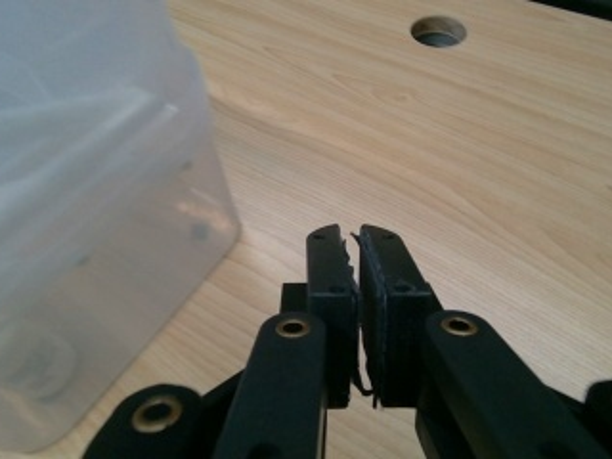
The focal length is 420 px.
What is the distance between the surface at (33, 238) and the box at (35, 220), measured point to point in centimeters? Leave out the unit. Answer: 0.6
How far does the camera sit from the box at (35, 220) in centimeters? Leave out the unit. Answer: 14.9
What depth does the camera see the surface at (255, 87) at in centimeters? Leave out the unit. Answer: 34.8
Can you tell me which is farther away, the surface at (546, 284) or the surface at (33, 238)? Answer: surface at (546, 284)
